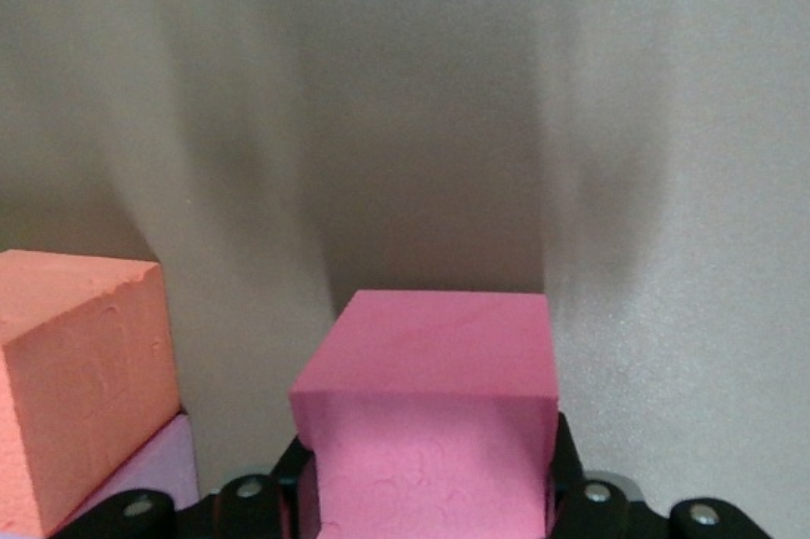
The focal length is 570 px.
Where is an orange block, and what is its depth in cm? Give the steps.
Position in the image: (87, 386)
Opposite edges: (88, 257), (88, 495)
Apparent size = 495 - 257 = 238 px
Real size ≈ 7.6 cm
Distance from the camera = focal length · real size / apparent size = 570 · 7.6 / 238 = 18.2 cm
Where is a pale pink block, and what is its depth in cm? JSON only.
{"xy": [163, 464], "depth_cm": 20.1}
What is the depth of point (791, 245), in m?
0.168
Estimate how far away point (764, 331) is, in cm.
17.6
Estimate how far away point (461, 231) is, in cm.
18.0
